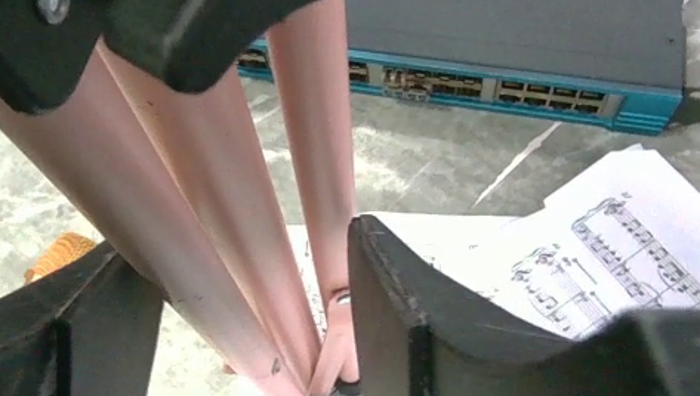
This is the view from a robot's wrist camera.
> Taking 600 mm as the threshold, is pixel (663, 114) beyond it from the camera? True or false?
false
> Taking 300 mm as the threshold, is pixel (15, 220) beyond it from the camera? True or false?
true
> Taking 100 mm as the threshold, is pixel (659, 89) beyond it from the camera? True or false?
true
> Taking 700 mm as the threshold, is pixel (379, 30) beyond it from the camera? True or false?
false
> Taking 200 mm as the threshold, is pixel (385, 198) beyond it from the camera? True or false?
true
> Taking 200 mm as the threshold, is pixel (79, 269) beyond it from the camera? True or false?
false
